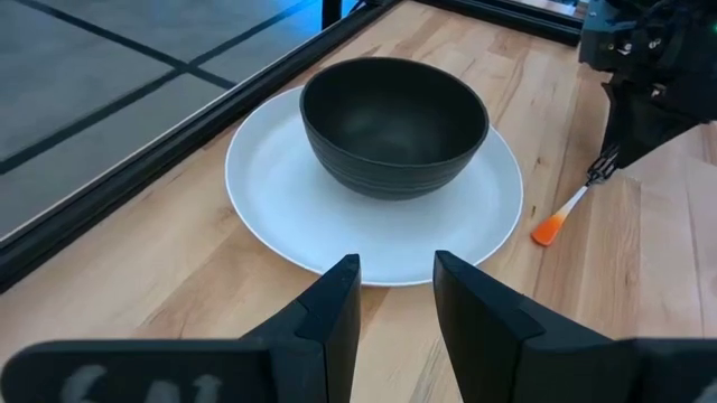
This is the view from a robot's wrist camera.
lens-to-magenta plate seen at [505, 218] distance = Not in frame.
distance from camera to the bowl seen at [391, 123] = 0.34 m.
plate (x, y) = [269, 213]
